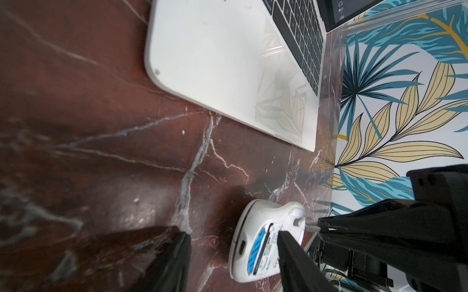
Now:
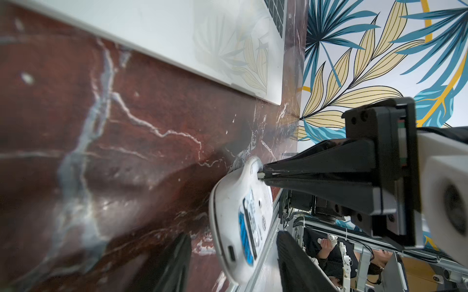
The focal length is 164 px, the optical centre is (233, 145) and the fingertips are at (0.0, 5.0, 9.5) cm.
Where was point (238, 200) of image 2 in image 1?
[266, 219]
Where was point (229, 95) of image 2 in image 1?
[271, 142]
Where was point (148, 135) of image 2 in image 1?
[221, 166]
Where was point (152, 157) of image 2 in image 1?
[220, 181]
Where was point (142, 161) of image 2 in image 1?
[215, 182]
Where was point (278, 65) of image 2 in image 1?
[313, 117]
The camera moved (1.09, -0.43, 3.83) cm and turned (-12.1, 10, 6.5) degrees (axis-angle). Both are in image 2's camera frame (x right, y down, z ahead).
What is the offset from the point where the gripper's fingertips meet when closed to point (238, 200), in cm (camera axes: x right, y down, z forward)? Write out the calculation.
In image 1: (266, 219)
Lens distortion: small, but non-square pixels can throw off triangulation
Depth by eye ≈ 10.4 cm
Right of the camera ≈ 0.3 cm
Down from the camera ≈ 3.3 cm
Offset = (right, down, depth) - fingertips = (0.3, 3.3, 10.4) - (0.0, 5.0, 9.5) = (0.3, -1.7, 0.9) cm
Between the fingers? no
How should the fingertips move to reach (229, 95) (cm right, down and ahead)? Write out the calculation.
In image 1: (271, 142)
Lens distortion: small
With the camera's turn undone = (271, 142) rotated by (12.1, -10, -6.5) degrees = (240, 104)
Parallax in x = 240 - 229 = 11 px
Pixels from centre = 240 - 233 = 7 px
Depth = (focal length · move right - pixels from centre · move ahead) / parallax = (164 · 1.09 - 7 · 3.83) / 11 = (178.76 - 26.81) / 11 = 151.95 / 11 = 13.8 cm
Right of the camera ≈ -0.3 cm
Down from the camera ≈ -3.9 cm
Offset = (right, down, depth) - fingertips = (-0.3, -3.9, 13.8) - (0.0, 5.0, 9.5) = (-0.3, -8.9, 4.3) cm
Between the fingers? no
